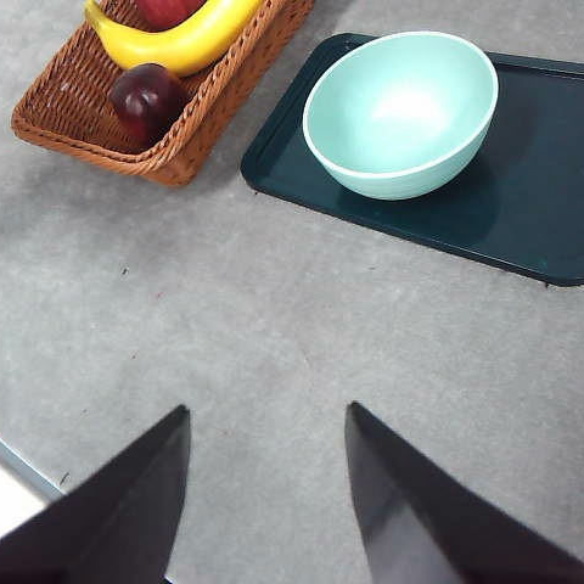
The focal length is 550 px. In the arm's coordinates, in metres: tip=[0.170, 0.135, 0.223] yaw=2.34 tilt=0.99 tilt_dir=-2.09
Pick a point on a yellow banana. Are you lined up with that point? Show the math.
Yellow banana: pixel (185, 40)
Going straight down, the gripper lands at: (414, 545)
Offset right in the image ≈ -0.129 m
Offset up in the image ≈ 0.388 m
Image right, in the arm's axes = (cos(yaw), sin(yaw)) = (cos(2.34), sin(2.34)) = (-0.696, 0.718)
Image up, in the arm's axes = (-sin(yaw), cos(yaw)) = (-0.718, -0.696)
Move = offset right × image right + offset up × image up = -0.129 × (-0.696, 0.718) + 0.388 × (-0.718, -0.696) = (-0.189, -0.363) m
Target = tip + move = (0.170, 0.135) + (-0.189, -0.363) = (-0.019, -0.228) m
Length of the move = √((-0.189)² + (-0.363)²) = 0.409 m
Lined up (within 0.02 m)? 0.409 ≥ 0.02, so no
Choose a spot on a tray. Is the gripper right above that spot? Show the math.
Tray: pixel (560, 183)
Going straight down, the gripper lands at: (414, 545)
Offset right in the image ≈ 0.118 m
Offset up in the image ≈ 0.202 m
Image right, in the arm's axes = (cos(yaw), sin(yaw)) = (cos(2.34), sin(2.34)) = (-0.696, 0.718)
Image up, in the arm's axes = (-sin(yaw), cos(yaw)) = (-0.718, -0.696)
Move = offset right × image right + offset up × image up = 0.118 × (-0.696, 0.718) + 0.202 × (-0.718, -0.696) = (-0.227, -0.056) m
Target = tip + move = (0.170, 0.135) + (-0.227, -0.056) = (-0.057, 0.079) m
Length of the move = √((-0.227)² + (-0.056)²) = 0.234 m
Lined up (within 0.02 m)? 0.234 ≥ 0.02, so no
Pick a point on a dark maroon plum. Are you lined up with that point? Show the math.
Dark maroon plum: pixel (147, 100)
Going straight down, the gripper lands at: (414, 545)
Offset right in the image ≈ -0.155 m
Offset up in the image ≈ 0.320 m
Image right, in the arm's axes = (cos(yaw), sin(yaw)) = (cos(2.34), sin(2.34)) = (-0.696, 0.718)
Image up, in the arm's axes = (-sin(yaw), cos(yaw)) = (-0.718, -0.696)
Move = offset right × image right + offset up × image up = -0.155 × (-0.696, 0.718) + 0.320 × (-0.718, -0.696) = (-0.122, -0.334) m
Target = tip + move = (0.170, 0.135) + (-0.122, -0.334) = (0.048, -0.199) m
Length of the move = √((-0.122)² + (-0.334)²) = 0.356 m
Lined up (within 0.02 m)? 0.356 ≥ 0.02, so no
